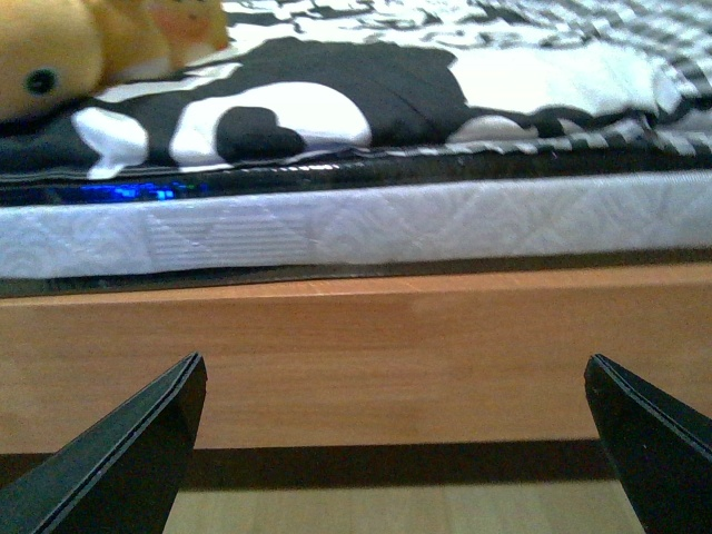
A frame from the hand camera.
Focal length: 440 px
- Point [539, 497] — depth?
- 22.7 inches
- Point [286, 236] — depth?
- 11.8 inches
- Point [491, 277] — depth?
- 12.5 inches
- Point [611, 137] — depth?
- 10.8 inches
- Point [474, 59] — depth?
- 12.1 inches
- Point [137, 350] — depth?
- 13.0 inches
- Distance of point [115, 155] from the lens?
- 10.8 inches
